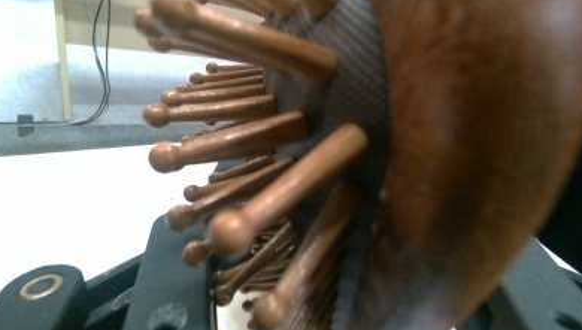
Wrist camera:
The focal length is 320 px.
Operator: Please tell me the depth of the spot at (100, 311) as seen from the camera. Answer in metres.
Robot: 0.07 m
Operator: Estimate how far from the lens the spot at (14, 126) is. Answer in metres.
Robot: 1.20 m
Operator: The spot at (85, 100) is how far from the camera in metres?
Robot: 1.38 m
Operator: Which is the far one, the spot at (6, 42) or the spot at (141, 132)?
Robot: the spot at (6, 42)
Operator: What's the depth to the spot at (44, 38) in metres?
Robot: 1.82 m
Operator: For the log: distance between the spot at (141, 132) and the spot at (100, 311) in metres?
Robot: 1.48 m
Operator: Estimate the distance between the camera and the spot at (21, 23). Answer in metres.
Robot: 1.89 m
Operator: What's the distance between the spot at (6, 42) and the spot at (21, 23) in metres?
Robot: 0.33 m
